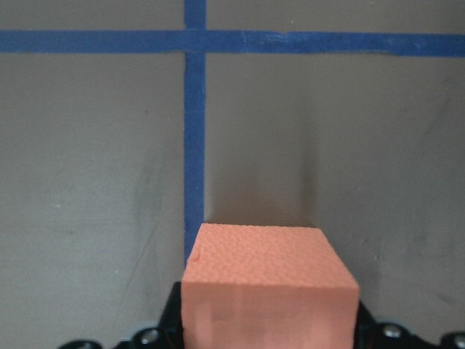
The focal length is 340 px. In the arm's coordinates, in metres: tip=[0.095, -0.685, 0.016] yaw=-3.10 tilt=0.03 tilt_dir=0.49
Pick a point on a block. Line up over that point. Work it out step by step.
Block: pixel (264, 287)
Going straight down, the gripper lands at: (258, 284)
Offset right in the image: about 0.000 m
Offset up in the image: about 0.028 m
Image right, in the arm's axes = (cos(yaw), sin(yaw)) = (cos(-3.10), sin(-3.10)) = (-0.999, -0.042)
Image up, in the arm's axes = (-sin(yaw), cos(yaw)) = (0.042, -0.999)
Move = offset right * image right + offset up * image up = 0.000 * (-0.999, -0.042) + 0.028 * (0.042, -0.999) = (0.001, -0.028) m
New position = tip + move = (0.095, -0.685) + (0.001, -0.028) = (0.096, -0.713) m
Distance to move = sqrt(0.001^2 + (-0.028)^2) = 0.028 m
Lined up to begin with (within 0.02 m)? 0.028 >= 0.02, so no
